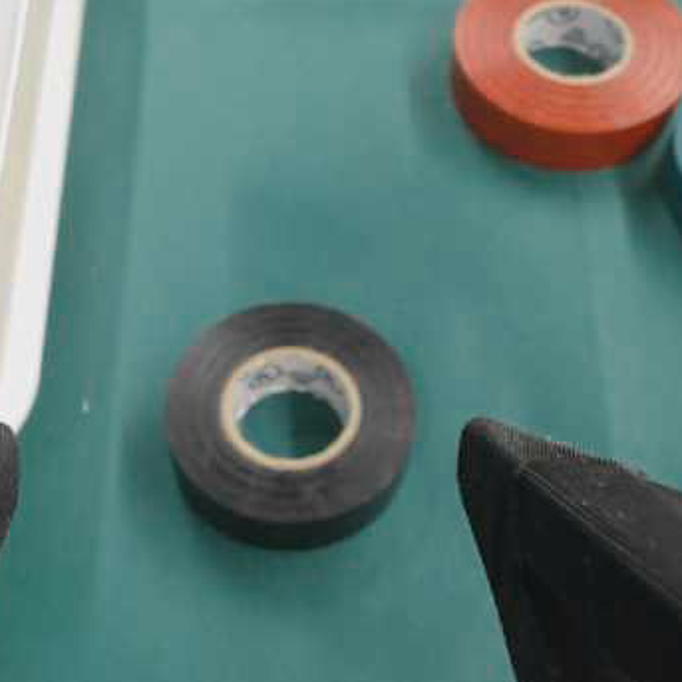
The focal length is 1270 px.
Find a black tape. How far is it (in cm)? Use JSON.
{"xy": [275, 508], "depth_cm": 32.0}
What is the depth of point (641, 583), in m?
0.11
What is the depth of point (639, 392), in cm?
35.5
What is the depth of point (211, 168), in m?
0.40
